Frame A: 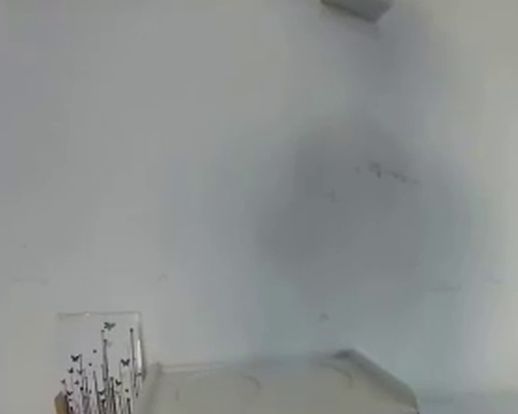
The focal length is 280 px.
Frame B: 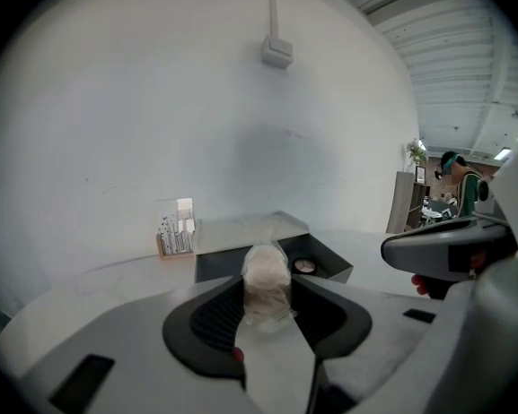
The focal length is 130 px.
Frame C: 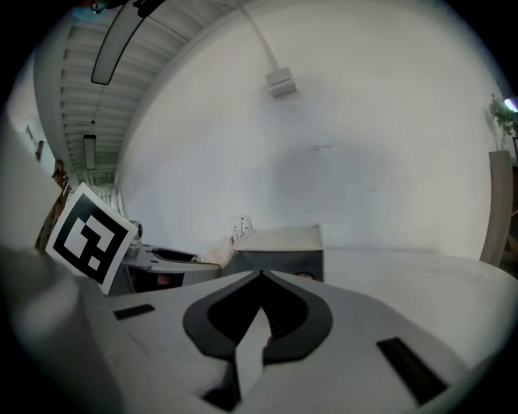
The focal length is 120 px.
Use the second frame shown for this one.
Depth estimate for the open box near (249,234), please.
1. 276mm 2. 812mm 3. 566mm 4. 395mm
1

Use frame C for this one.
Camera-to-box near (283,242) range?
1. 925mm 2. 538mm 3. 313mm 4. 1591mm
3

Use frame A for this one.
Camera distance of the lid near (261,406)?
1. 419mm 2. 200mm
2

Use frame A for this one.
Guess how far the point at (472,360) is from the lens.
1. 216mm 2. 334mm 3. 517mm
2

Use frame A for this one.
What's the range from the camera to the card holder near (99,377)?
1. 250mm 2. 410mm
1

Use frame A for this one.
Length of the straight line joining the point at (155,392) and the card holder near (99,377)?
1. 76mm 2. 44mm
1

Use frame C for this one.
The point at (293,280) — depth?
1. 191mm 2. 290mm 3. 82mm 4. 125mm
3

